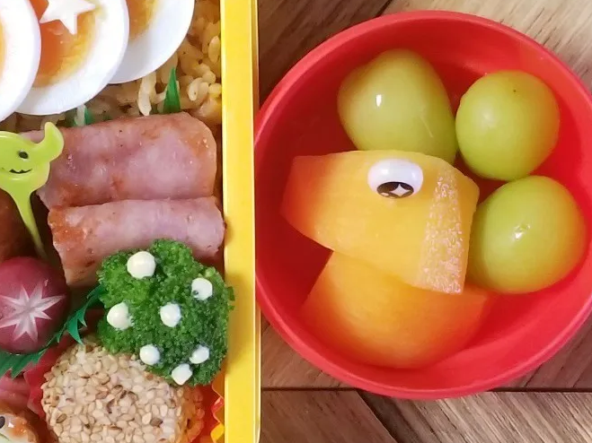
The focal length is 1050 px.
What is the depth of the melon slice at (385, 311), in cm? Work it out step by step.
Edges: (307, 296), (471, 338)
Physical span ≈ 4.5 cm
Apparent span = √((471 − 307)² + (338 − 296)²) = 169 px
Distance from the camera = focal length × physical span / apparent span = 1050 × 4.5 / 169 = 28.0 cm
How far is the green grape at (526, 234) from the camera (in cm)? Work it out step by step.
Edges: (471, 234), (586, 234)
Physical span ≈ 3.0 cm
Apparent span = 586 − 471 = 115 px
Distance from the camera = focal length × physical span / apparent span = 1050 × 3.0 / 115 = 27.4 cm
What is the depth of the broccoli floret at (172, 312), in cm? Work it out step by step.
Edges: (175, 241), (175, 384)
Physical span ≈ 3.4 cm
Apparent span = 384 − 241 = 143 px
Distance from the camera = focal length × physical span / apparent span = 1050 × 3.4 / 143 = 25.0 cm
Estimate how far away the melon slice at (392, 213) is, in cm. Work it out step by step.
Edges: (285, 186), (471, 233)
Physical span ≈ 4.9 cm
Apparent span = √((471 − 285)² + (233 − 186)²) = 192 px
Distance from the camera = focal length × physical span / apparent span = 1050 × 4.9 / 192 = 26.8 cm
